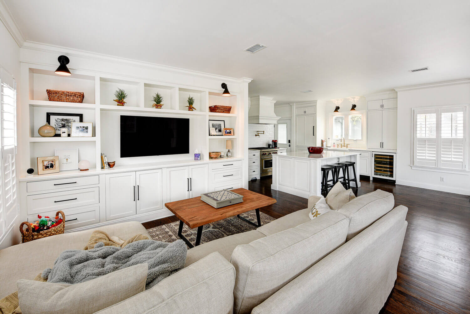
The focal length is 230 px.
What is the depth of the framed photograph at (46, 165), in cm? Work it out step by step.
Edge pixels: (37, 165), (59, 165)
True size: about 28.8 cm
Apparent size = 59 - 37 = 22 px
Distance from the camera = focal length * true size / apparent size = 230 * 28.8 / 22 = 301.1 cm
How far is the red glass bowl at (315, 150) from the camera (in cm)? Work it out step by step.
Edge pixels: (307, 150), (323, 150)
True size: about 36.2 cm
Apparent size = 323 - 307 = 16 px
Distance from the camera = focal length * true size / apparent size = 230 * 36.2 / 16 = 520.4 cm
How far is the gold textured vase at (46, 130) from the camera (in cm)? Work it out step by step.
Edge pixels: (37, 130), (55, 130)
True size: about 23.1 cm
Apparent size = 55 - 37 = 18 px
Distance from the camera = focal length * true size / apparent size = 230 * 23.1 / 18 = 295.2 cm
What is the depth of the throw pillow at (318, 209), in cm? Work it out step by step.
Edge pixels: (308, 216), (328, 205)
True size: about 21.6 cm
Apparent size = sqrt((328 - 308)^2 + (216 - 205)^2) = 23 px
Distance from the camera = focal length * true size / apparent size = 230 * 21.6 / 23 = 216.0 cm
